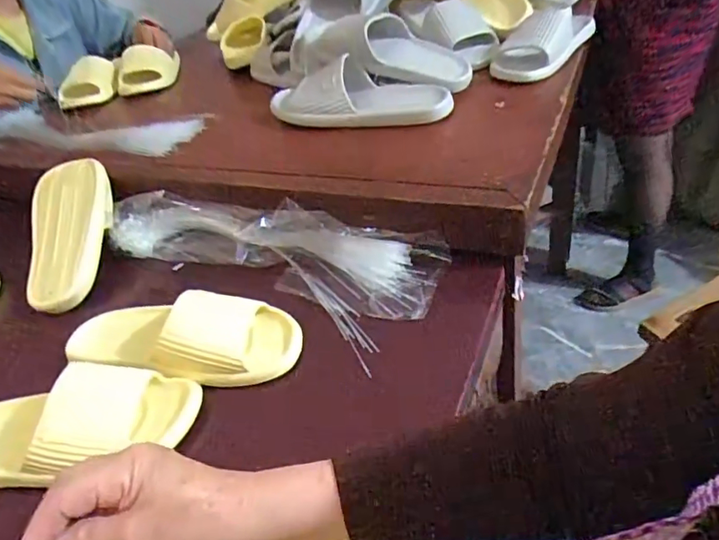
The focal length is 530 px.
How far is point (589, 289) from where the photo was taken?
60.61 inches

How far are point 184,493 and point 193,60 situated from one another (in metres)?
1.126

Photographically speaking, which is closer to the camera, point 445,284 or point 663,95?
point 445,284

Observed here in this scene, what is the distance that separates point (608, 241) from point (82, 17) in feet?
5.267

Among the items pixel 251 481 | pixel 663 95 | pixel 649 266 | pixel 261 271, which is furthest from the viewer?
pixel 649 266

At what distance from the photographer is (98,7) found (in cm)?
131.2

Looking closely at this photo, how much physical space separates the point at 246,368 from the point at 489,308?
0.249 metres

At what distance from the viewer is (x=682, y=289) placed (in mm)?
1516

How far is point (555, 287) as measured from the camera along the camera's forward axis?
1536mm

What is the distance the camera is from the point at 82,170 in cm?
77.2

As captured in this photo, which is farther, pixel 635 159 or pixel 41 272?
pixel 635 159

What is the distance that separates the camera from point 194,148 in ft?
2.765

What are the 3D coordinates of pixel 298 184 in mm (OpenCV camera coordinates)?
(-72, -102, 635)

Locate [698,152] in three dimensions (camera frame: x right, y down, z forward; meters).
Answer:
(0.897, -0.311, 1.335)

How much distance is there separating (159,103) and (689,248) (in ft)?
4.784

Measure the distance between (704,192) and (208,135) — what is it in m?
1.321

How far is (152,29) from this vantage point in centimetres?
114.6

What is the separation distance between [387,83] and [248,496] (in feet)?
2.102

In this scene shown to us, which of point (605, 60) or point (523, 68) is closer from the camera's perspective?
point (523, 68)

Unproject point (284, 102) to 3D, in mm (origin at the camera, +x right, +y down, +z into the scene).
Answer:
(-116, -261, 830)

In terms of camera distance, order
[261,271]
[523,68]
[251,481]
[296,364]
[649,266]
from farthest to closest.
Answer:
1. [649,266]
2. [523,68]
3. [261,271]
4. [296,364]
5. [251,481]

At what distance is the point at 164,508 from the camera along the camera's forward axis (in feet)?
0.966

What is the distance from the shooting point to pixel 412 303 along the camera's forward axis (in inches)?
21.79
